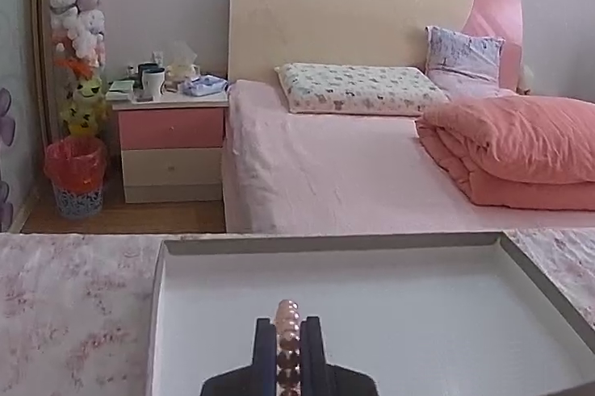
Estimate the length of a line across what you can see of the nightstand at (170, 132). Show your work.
Actual size: about 46.2 cm
Endpoints: (169, 92), (172, 201)
Apparent size = sqrt((172 - 169)^2 + (201 - 92)^2) = 109 px
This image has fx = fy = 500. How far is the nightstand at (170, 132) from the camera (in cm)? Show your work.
Distance = focal length * actual size / apparent size = 500 * 46.2 / 109 = 211.9 cm
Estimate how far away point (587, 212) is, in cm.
127.0
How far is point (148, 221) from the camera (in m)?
1.956
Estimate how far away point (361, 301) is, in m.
0.406
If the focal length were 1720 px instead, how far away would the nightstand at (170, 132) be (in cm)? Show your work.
Distance = focal length * actual size / apparent size = 1720 * 46.2 / 109 = 729.0 cm
